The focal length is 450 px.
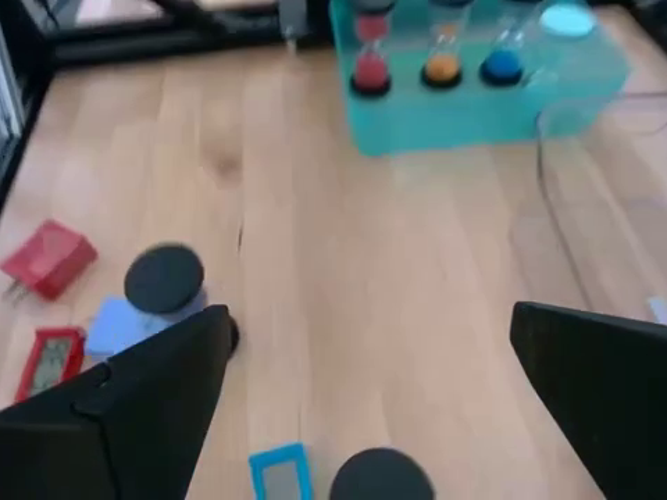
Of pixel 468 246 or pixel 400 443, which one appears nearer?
pixel 400 443

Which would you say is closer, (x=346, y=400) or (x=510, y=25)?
(x=346, y=400)

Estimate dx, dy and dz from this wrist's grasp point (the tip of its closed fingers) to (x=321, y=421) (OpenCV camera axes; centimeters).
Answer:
(-1.9, 10.0, 20.1)

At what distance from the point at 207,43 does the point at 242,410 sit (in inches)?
17.35

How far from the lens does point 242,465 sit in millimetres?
298

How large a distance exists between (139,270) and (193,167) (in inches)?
8.17

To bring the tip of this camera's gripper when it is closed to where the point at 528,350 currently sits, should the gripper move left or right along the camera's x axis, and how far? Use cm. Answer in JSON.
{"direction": "right", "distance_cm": 3.3}

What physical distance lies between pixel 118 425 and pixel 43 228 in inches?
15.31

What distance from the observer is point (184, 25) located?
540mm

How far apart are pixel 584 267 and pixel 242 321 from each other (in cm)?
27.7

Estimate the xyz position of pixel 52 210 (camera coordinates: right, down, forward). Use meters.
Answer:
(-0.270, -0.038, 0.431)

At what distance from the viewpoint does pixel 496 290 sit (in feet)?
1.168

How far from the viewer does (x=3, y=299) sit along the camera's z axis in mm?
380

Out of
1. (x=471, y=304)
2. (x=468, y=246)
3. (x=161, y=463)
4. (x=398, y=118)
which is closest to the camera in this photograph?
(x=161, y=463)

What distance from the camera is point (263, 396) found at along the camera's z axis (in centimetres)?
32.2

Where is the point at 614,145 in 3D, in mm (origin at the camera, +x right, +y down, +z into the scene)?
(272, -101, 433)

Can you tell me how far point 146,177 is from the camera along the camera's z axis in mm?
448

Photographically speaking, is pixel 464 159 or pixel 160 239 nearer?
pixel 160 239

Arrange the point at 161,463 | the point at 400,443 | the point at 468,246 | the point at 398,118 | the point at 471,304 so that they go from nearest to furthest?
the point at 161,463 → the point at 400,443 → the point at 471,304 → the point at 468,246 → the point at 398,118

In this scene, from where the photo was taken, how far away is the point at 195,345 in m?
0.088

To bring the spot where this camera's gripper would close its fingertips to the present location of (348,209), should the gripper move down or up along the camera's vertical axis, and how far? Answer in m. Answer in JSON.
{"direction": "up", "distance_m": 0.055}

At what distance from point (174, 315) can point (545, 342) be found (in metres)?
0.217

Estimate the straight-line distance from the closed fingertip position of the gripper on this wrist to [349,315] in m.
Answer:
0.245

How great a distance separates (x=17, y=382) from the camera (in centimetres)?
33.8

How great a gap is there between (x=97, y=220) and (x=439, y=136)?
0.332m

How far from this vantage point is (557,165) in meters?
0.423

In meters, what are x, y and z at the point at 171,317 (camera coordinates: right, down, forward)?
(-0.093, 0.039, 0.261)
